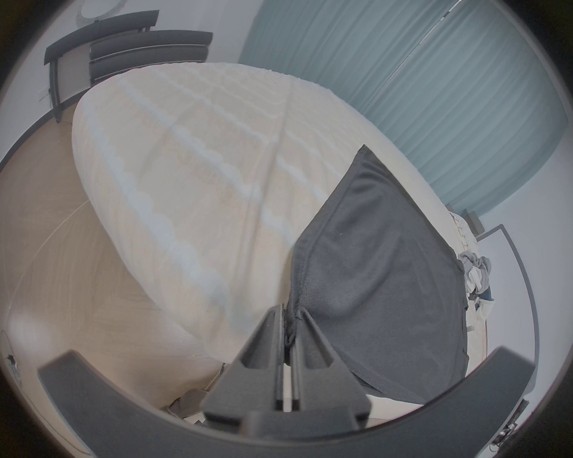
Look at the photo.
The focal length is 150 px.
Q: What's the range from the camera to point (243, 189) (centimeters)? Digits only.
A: 13.2
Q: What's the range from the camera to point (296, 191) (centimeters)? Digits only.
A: 16.2
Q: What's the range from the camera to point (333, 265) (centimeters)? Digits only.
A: 14.0
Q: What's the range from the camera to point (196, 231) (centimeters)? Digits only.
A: 10.0
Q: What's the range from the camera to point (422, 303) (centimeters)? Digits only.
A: 17.8
